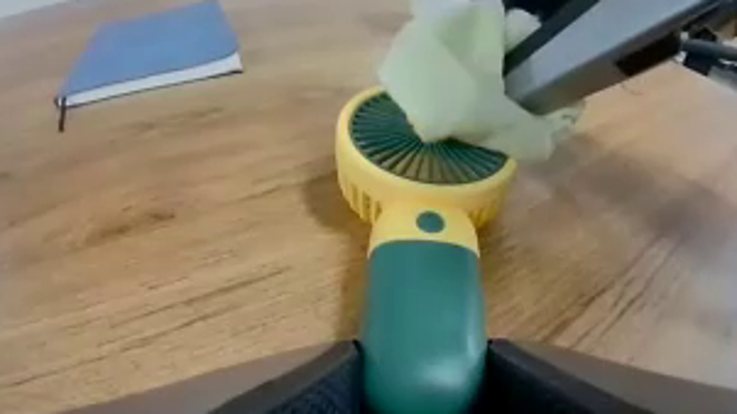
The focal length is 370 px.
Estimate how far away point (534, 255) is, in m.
0.158
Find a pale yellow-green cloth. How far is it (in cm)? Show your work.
Position in the image: (444, 72)
Endpoints: (440, 15), (510, 155)
Size in the image = sqrt((510 - 440)^2 + (155 - 15)^2) = 157 px
Physical size ≈ 6.1 cm
Depth = focal length * physical size / size in the image = 370 * 6.1 / 157 = 14.4 cm
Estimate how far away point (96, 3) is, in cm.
49.4
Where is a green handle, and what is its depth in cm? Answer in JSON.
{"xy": [422, 341], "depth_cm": 9.5}
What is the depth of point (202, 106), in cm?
23.2
